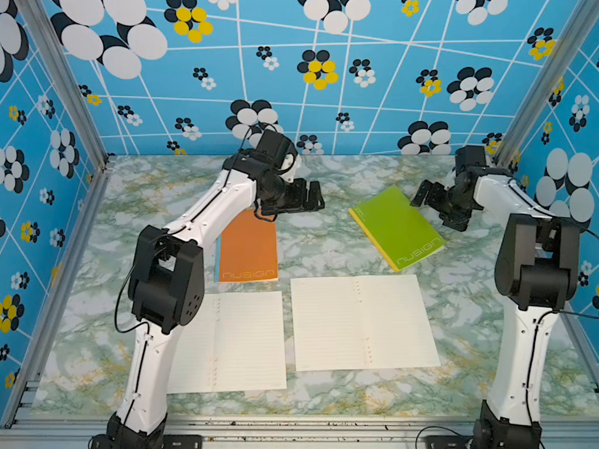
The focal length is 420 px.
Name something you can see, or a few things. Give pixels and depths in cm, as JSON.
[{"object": "open lined notebook", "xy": [357, 321], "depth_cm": 92.7}]
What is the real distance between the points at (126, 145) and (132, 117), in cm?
11.5
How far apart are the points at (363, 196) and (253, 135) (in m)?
0.36
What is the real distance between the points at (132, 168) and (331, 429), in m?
0.85
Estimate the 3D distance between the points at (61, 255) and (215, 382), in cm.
53.9
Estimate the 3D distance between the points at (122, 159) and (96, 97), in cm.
20.5
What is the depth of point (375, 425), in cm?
81.6
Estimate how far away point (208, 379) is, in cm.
83.8
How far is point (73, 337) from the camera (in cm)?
89.6
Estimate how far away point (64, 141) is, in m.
1.07
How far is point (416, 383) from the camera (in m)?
0.84
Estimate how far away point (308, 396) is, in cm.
82.5
